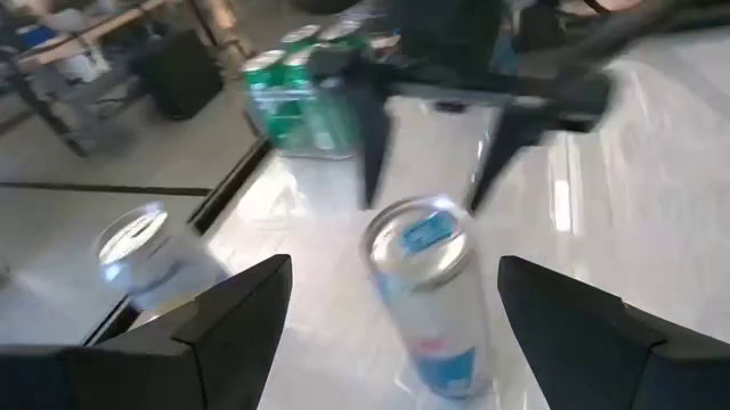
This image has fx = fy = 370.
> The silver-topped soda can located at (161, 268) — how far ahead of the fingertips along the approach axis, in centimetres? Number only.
13.0
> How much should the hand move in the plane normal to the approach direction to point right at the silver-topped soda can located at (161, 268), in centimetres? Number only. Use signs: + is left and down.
[15.5, 7.2]
